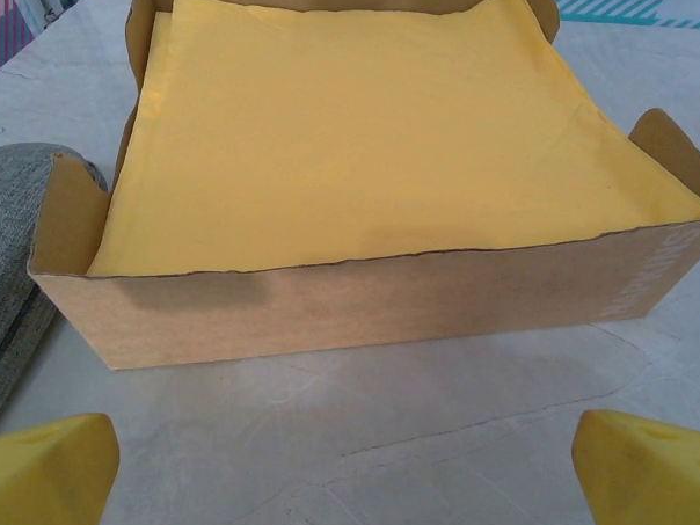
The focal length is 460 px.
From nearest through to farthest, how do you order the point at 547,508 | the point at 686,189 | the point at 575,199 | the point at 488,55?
1. the point at 547,508
2. the point at 686,189
3. the point at 575,199
4. the point at 488,55

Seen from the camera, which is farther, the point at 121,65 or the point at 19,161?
the point at 121,65

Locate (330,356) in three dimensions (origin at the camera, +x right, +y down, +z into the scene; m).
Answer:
(-0.007, 0.034, 0.165)

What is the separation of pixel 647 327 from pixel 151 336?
0.595ft

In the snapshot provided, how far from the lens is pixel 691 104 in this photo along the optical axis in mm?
280

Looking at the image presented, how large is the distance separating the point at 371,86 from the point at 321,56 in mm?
36

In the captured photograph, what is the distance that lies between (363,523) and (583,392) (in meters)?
0.088

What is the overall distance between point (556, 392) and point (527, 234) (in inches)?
2.23

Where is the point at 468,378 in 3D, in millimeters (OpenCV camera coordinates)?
(42, 41, 162)

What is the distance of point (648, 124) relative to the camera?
0.582 ft

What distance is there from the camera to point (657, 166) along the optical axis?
0.558 feet

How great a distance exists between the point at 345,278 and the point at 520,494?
86 millimetres

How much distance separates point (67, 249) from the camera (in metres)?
0.138

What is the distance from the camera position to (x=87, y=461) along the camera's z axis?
8.2cm

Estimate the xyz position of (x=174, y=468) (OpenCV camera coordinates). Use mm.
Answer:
(-55, 64, 139)

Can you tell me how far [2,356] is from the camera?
143mm

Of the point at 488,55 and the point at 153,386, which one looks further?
the point at 488,55

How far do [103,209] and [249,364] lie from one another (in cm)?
8.1

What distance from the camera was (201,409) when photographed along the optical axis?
15.1 cm

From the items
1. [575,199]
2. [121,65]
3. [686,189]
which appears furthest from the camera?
[121,65]

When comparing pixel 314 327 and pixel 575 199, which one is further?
pixel 575 199

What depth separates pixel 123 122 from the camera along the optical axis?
253 millimetres

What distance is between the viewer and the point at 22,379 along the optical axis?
155 millimetres
